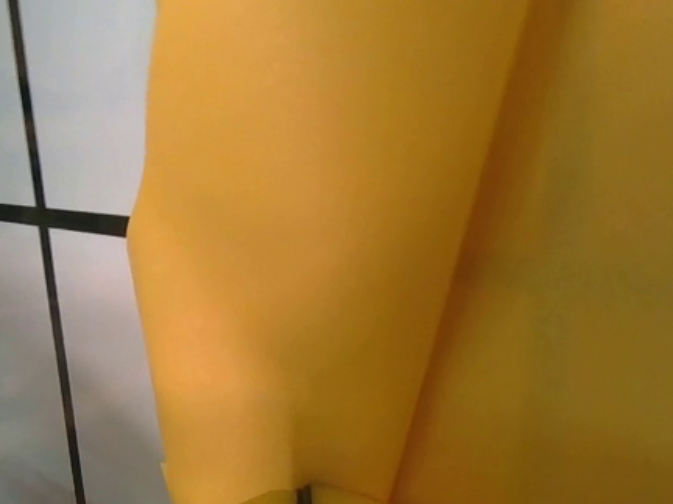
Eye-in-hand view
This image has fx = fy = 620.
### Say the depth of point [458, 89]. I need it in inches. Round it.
3 in.

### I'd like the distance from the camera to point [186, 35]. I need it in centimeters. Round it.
9 cm.

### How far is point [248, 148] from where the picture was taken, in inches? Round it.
3 in.

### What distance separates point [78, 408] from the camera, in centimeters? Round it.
13 cm.

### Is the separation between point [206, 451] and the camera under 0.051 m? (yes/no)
No.

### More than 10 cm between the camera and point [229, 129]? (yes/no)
No.

